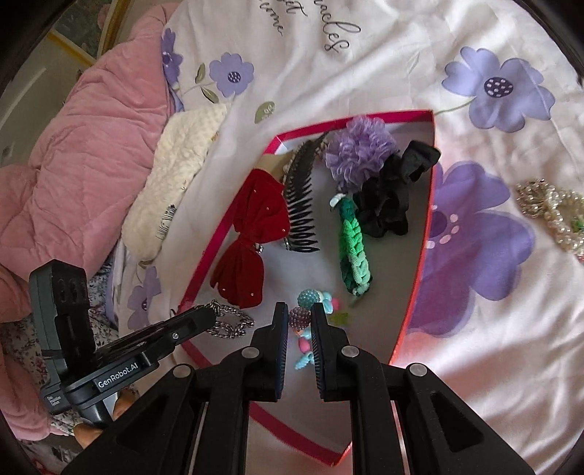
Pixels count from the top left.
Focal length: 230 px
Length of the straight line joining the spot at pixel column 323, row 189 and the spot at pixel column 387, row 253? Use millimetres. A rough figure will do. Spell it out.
ninety-five millimetres
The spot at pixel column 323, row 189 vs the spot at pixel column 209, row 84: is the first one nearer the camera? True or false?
true
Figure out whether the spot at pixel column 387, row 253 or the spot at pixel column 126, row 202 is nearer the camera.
the spot at pixel column 387, row 253
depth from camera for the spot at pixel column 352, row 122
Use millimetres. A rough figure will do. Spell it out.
one hundred ninety-two millimetres
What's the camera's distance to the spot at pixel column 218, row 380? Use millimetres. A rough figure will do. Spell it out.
sixty-two millimetres
